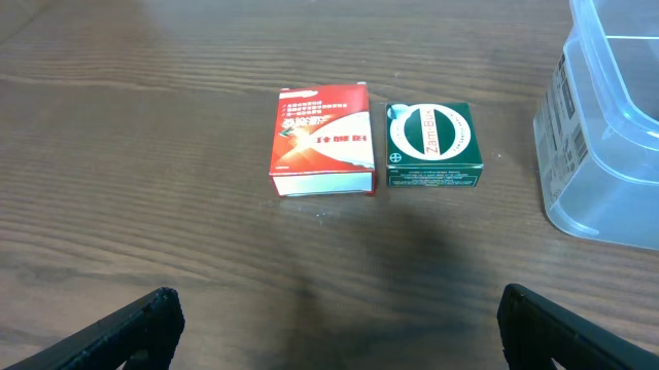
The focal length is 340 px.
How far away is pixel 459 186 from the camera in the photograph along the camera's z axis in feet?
0.78

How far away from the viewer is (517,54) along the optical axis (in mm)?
315

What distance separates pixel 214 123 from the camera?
0.994ft

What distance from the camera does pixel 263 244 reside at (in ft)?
0.75

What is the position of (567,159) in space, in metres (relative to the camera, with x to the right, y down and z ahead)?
(0.128, -0.014, 0.180)

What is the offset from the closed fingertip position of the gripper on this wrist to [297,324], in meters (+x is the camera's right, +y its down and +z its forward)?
(-0.019, 0.048, 0.100)

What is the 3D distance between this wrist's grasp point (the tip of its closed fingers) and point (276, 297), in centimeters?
12.1

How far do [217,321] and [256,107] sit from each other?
0.19 metres

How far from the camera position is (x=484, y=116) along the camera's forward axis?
0.27 m

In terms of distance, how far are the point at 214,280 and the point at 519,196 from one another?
0.21m

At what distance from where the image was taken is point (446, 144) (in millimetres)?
229

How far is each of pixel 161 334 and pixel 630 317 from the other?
229 mm

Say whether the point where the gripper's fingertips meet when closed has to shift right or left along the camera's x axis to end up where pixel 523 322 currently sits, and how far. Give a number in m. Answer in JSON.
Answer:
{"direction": "right", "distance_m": 0.048}

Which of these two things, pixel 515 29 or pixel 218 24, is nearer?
pixel 515 29

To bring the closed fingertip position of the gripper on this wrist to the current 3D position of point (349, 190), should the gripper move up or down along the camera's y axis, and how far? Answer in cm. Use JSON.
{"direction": "up", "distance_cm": 3.0}

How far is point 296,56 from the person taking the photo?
0.35 meters

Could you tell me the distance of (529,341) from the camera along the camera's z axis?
3.16 inches

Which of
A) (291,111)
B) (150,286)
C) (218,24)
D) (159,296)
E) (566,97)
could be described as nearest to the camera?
(159,296)

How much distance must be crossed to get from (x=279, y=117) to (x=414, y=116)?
101 mm

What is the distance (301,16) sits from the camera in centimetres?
39.6

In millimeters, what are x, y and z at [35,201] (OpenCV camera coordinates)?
(-242, 13, 270)

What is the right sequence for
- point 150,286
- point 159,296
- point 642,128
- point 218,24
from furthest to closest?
point 218,24, point 150,286, point 642,128, point 159,296

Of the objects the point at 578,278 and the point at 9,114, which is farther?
the point at 9,114

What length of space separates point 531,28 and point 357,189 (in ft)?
0.88

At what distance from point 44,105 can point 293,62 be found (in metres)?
0.27

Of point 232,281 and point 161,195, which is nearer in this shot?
point 232,281

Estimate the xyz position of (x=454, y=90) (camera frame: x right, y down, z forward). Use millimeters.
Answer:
(109, -84, 295)
